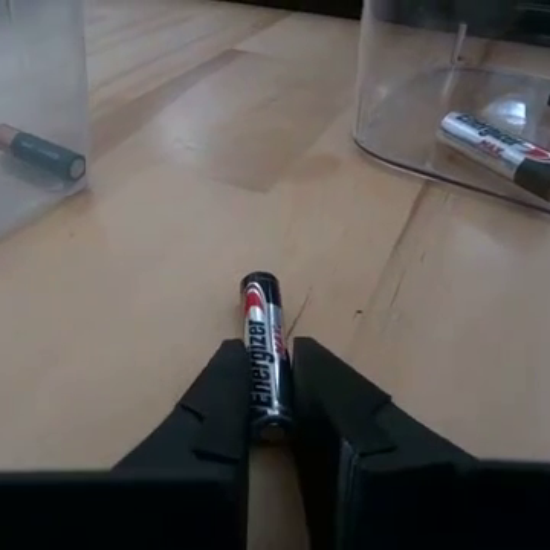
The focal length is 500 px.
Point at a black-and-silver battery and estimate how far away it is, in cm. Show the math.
Location: (541, 173)
Endpoints: (499, 172), (515, 136)
Apparent size = sqrt((515 - 499)**2 + (172 - 136)**2) = 39 px
Real size ~ 1.4 cm
Distance = focal length * real size / apparent size = 500 * 1.4 / 39 = 17.9 cm
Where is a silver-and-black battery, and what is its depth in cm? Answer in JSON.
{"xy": [260, 283], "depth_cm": 12.7}
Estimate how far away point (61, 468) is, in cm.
10.0
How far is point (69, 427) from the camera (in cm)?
10.5
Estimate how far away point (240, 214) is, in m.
0.17
